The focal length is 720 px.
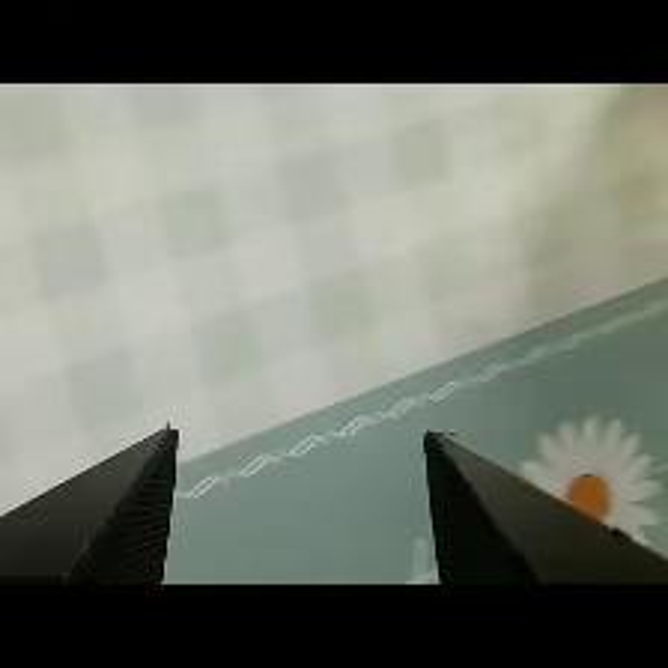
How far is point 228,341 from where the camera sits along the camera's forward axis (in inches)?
17.59

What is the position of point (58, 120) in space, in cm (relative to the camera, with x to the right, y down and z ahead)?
(-14.6, -13.0, 41.4)

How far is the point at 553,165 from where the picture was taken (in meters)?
0.494

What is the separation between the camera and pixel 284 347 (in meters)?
0.456

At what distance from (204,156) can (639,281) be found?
32.1cm

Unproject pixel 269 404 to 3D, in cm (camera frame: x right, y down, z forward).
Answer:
(-2.6, 3.7, 45.5)

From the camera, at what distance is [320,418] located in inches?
18.26

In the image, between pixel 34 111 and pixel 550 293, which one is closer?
pixel 34 111

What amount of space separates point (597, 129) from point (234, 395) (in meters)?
0.312

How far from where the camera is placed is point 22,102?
1.339 feet

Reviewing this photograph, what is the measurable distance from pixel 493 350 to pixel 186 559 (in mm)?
245

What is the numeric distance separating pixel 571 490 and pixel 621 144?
0.248 metres

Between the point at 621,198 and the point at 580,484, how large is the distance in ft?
0.678

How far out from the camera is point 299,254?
1.494 ft

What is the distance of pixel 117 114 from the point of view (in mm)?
421

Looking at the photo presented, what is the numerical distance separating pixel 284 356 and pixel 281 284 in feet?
0.149

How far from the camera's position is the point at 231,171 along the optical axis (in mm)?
441

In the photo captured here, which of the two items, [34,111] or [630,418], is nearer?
[34,111]

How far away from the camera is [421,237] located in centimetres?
47.5

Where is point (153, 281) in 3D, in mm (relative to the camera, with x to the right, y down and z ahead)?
(-95, -39, 434)

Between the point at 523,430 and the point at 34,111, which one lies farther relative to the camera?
the point at 523,430
